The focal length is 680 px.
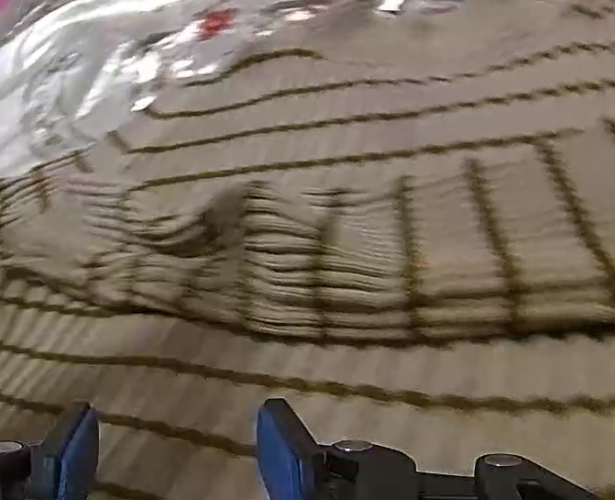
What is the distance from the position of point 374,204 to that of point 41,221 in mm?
174

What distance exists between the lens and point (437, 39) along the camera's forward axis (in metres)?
0.32

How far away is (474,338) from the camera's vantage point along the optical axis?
19.3cm

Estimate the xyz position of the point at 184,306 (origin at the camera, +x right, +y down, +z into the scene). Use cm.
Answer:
(-4.4, 2.1, 24.4)

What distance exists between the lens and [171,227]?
0.903ft

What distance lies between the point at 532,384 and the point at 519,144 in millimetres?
104

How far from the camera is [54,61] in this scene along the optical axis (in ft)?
1.73

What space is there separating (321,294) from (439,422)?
0.185 feet

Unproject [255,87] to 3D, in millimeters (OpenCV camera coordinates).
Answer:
(-26, -85, 351)

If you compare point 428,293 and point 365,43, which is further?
point 365,43

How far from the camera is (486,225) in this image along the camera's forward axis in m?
0.22

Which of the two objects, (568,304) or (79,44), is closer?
(568,304)

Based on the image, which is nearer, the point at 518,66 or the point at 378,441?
the point at 378,441

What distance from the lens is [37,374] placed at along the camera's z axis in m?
0.26

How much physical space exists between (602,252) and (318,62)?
199mm

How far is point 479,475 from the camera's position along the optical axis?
88 mm

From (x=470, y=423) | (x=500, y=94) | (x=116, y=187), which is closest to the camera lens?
(x=470, y=423)

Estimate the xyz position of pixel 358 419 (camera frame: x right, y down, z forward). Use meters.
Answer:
(0.015, 0.047, 0.187)

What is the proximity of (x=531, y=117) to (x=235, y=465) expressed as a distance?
16.6 centimetres

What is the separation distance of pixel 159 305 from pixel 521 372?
0.14 m

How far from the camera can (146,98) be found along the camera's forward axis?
0.43 m

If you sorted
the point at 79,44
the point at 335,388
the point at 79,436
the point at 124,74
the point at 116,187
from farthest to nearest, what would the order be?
the point at 79,44 → the point at 124,74 → the point at 116,187 → the point at 335,388 → the point at 79,436

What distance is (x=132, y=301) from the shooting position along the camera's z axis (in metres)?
0.26
